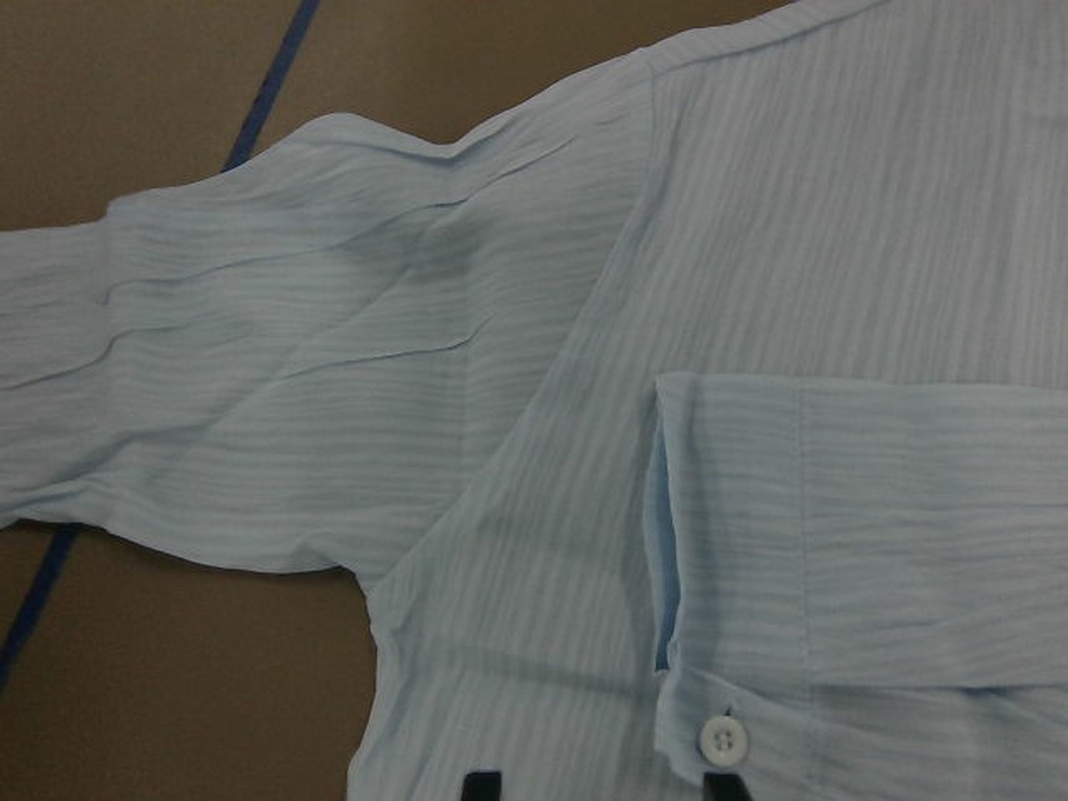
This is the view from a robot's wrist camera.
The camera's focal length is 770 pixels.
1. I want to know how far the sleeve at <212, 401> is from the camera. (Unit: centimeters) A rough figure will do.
Roughly 29 centimeters.
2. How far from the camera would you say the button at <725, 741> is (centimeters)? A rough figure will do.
21 centimeters or so.
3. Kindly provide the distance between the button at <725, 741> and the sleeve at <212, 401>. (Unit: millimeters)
That's roughly 208 millimeters.
